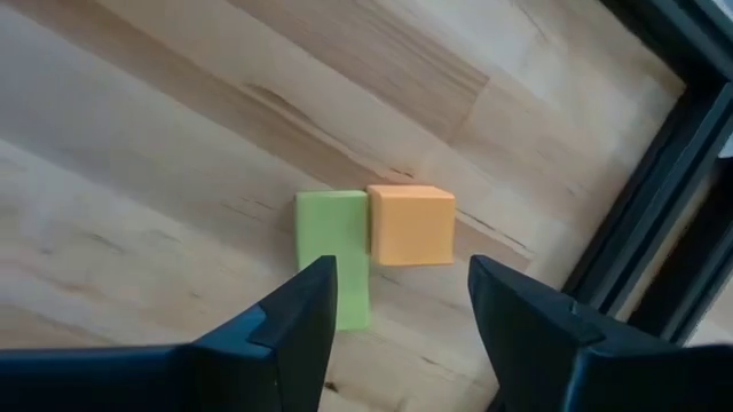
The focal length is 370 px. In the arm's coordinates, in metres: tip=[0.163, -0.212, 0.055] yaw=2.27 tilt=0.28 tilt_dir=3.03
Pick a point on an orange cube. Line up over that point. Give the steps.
Orange cube: pixel (411, 224)
Spot straight below the gripper: (381, 238)
Error right in the image ≈ 0.012 m
Error up in the image ≈ 0.004 m
Image right, in the arm's axes = (cos(yaw), sin(yaw)) = (cos(2.27), sin(2.27)) = (-0.644, 0.765)
Image up, in the arm's axes = (-sin(yaw), cos(yaw)) = (-0.765, -0.644)
Move = error right · image right + error up · image up = 0.012 · (-0.644, 0.765) + 0.004 · (-0.765, -0.644) = (-0.011, 0.007) m
New position = tip + move = (0.163, -0.212) + (-0.011, 0.007) = (0.152, -0.205) m
Distance to move = √((-0.011)² + 0.007²) = 0.013 m
Already lined up (within 0.02 m)? 0.013 < 0.02, so yes
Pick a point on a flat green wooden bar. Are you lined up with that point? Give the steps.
Flat green wooden bar: pixel (333, 226)
Spot straight below the gripper: (381, 238)
Error right in the image ≈ -0.017 m
Error up in the image ≈ 0.001 m
Image right, in the arm's axes = (cos(yaw), sin(yaw)) = (cos(2.27), sin(2.27)) = (-0.644, 0.765)
Image up, in the arm's axes = (-sin(yaw), cos(yaw)) = (-0.765, -0.644)
Move = error right · image right + error up · image up = -0.017 · (-0.644, 0.765) + 0.001 · (-0.765, -0.644) = (0.010, -0.014) m
New position = tip + move = (0.163, -0.212) + (0.010, -0.014) = (0.173, -0.226) m
Distance to move = √(0.010² + (-0.014)²) = 0.017 m
Lined up (within 0.02 m)? 0.017 < 0.02, so yes
